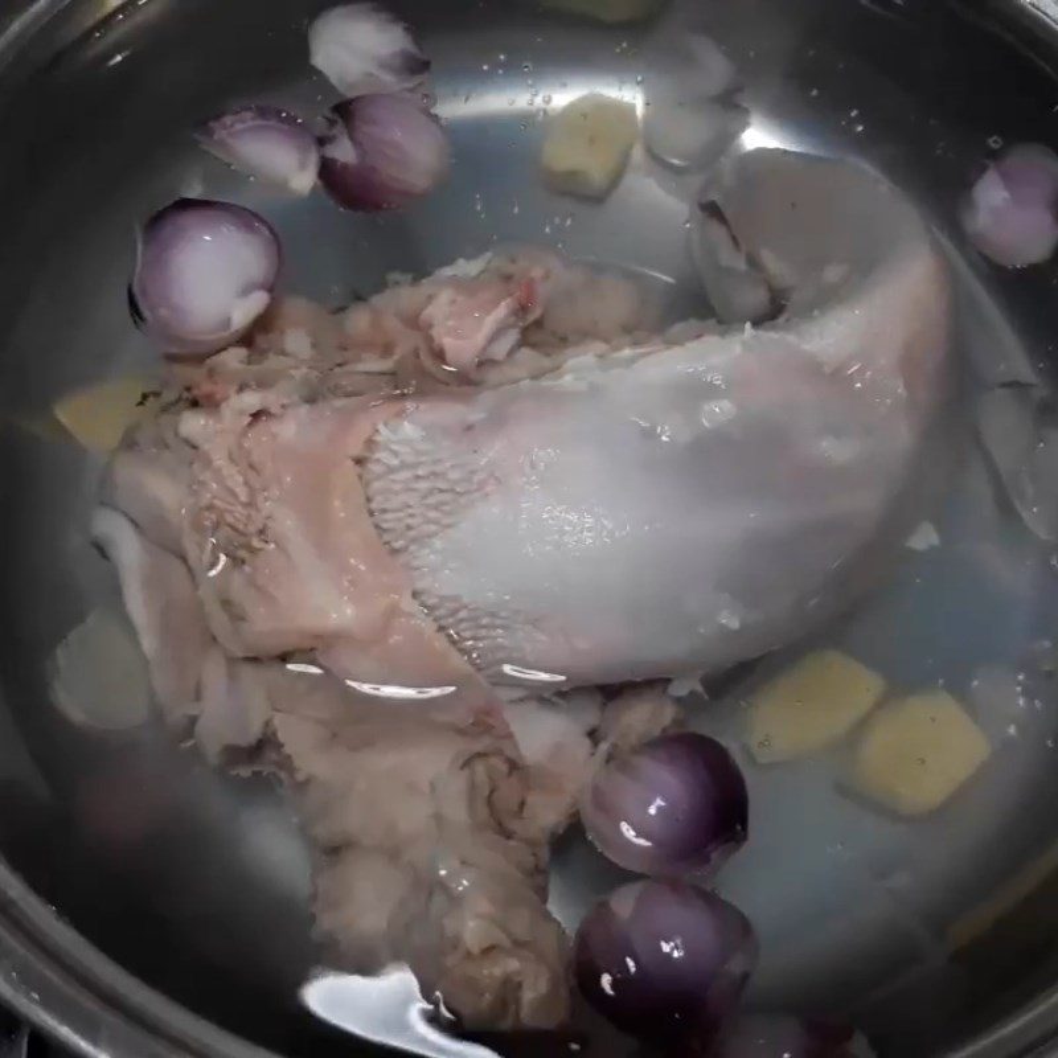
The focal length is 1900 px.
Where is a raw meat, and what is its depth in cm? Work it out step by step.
Position in the image: (519, 542)
Edge pixels: (241, 767), (915, 218)
Size in the image = √((915 - 241)² + (767 - 218)²) = 869 px
True size ≈ 19.4 cm
Depth = focal length · true size / size in the image = 1900 · 19.4 / 869 = 42.4 cm
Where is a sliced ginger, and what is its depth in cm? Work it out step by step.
Position in the image: (811, 706)
Edge pixels: (747, 745), (870, 669)
Size in the image = √((870 - 747)² + (745 - 669)²) = 145 px
True size ≈ 3.6 cm
Depth = focal length · true size / size in the image = 1900 · 3.6 / 145 = 47.2 cm
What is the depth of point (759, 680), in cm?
47.4
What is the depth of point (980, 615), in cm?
49.7
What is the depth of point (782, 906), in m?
0.47
